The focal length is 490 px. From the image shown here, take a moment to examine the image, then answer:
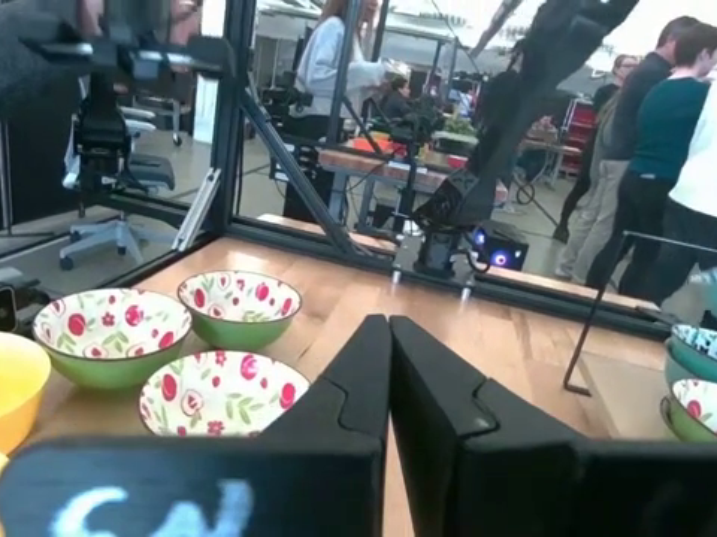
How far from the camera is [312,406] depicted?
6.6 centimetres

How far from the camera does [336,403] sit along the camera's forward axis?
0.221 ft

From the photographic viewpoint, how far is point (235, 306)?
20.12 inches

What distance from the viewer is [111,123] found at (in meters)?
0.778

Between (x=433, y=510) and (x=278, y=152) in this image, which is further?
(x=278, y=152)

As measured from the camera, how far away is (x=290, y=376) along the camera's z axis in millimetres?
371

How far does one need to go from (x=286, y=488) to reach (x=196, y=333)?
17.74 inches

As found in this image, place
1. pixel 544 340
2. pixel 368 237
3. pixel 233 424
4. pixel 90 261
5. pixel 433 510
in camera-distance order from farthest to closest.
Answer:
1. pixel 90 261
2. pixel 368 237
3. pixel 544 340
4. pixel 233 424
5. pixel 433 510

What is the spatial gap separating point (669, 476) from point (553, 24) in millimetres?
650

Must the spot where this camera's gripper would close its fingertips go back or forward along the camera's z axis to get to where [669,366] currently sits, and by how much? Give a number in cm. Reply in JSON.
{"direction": "forward", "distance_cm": 32.8}

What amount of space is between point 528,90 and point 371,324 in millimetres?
604

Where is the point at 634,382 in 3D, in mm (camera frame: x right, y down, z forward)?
(272, 113, 493)

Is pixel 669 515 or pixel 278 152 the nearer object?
pixel 669 515

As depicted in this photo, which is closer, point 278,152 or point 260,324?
point 260,324

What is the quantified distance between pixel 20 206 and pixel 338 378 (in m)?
3.104

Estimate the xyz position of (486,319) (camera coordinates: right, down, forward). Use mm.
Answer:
(174, 71, 678)

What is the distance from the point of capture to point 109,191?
0.831 metres

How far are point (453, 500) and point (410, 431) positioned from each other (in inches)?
0.81

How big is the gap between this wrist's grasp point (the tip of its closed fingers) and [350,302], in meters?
0.545

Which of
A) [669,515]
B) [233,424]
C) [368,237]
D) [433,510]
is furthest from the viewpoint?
[368,237]

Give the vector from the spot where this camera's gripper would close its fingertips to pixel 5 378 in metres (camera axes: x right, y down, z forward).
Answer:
(-0.255, 0.060, 0.222)

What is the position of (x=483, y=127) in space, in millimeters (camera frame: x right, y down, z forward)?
(171, -195, 681)

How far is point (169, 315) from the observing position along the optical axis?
42.6 centimetres

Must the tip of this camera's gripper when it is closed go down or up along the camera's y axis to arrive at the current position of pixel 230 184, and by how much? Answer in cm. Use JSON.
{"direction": "up", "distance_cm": 15.6}

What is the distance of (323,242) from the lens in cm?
82.4

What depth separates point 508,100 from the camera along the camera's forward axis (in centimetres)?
64.1

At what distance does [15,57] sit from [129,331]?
0.899ft
